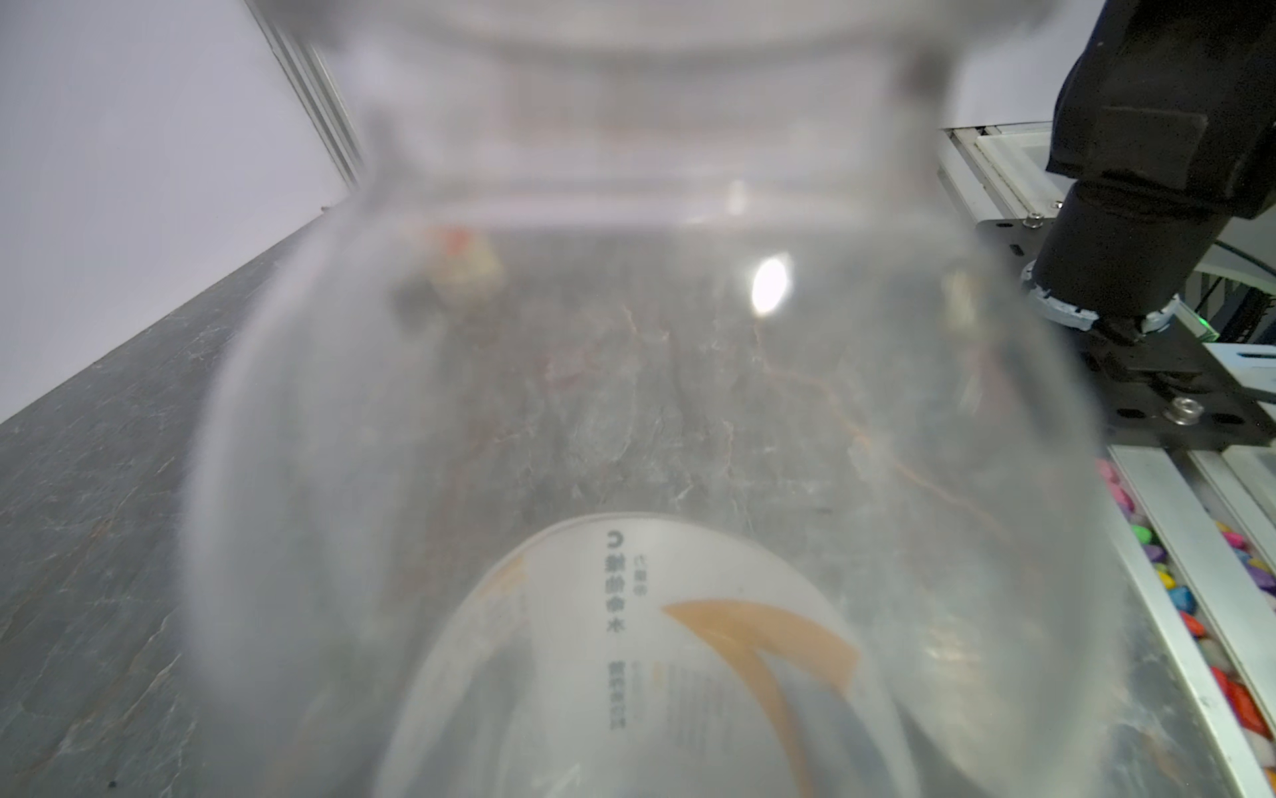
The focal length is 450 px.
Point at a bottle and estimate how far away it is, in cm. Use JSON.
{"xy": [644, 334], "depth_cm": 31.0}
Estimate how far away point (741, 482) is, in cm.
21.8
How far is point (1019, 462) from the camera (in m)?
0.206
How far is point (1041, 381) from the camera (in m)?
0.236
